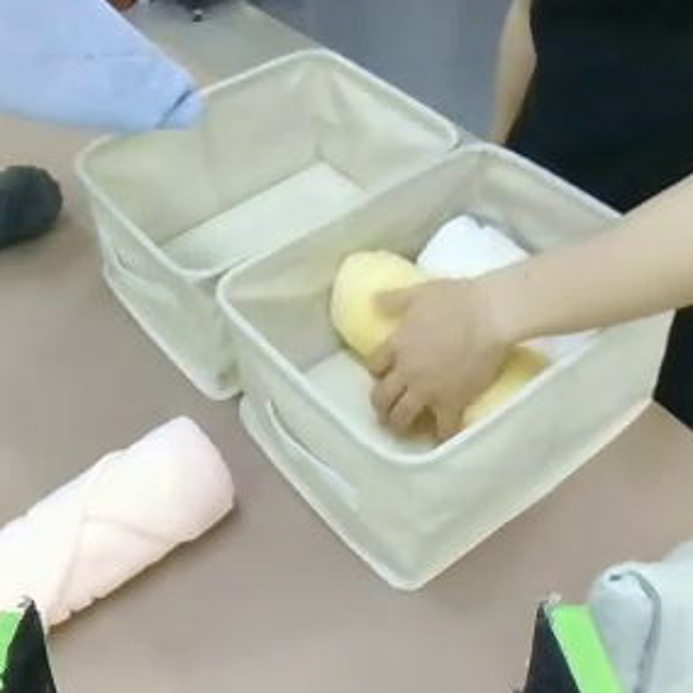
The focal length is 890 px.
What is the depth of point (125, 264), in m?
0.742
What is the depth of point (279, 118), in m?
0.860
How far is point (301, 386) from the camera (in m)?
0.548
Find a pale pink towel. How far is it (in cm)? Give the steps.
Location: (150, 499)
Endpoints: (56, 491), (116, 586)
Size in pixels = √((116 − 56)² + (586 − 491)²) = 112 px
Real size ≈ 7.8 cm
Depth = focal length × real size / size in pixels = 890 × 7.8 / 112 = 62.0 cm
